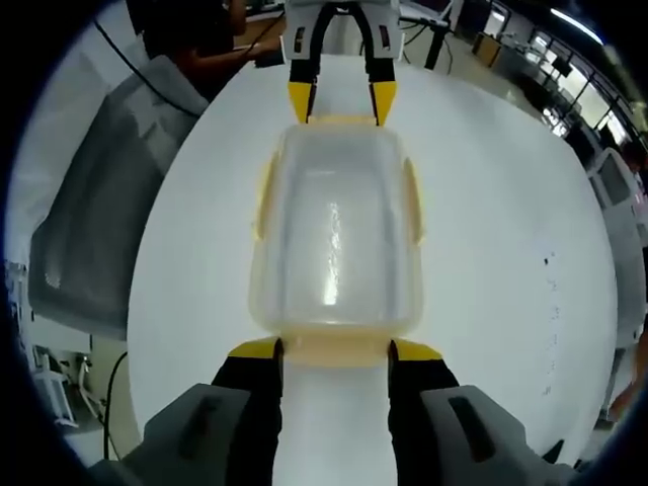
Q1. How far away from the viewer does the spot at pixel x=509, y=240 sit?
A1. 209 mm

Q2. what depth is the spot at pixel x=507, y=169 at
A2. 251 mm

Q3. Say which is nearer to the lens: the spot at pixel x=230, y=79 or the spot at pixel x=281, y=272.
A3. the spot at pixel x=281, y=272

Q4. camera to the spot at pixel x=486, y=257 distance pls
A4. 201 mm

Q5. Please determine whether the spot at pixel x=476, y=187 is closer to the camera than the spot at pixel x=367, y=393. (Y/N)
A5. N

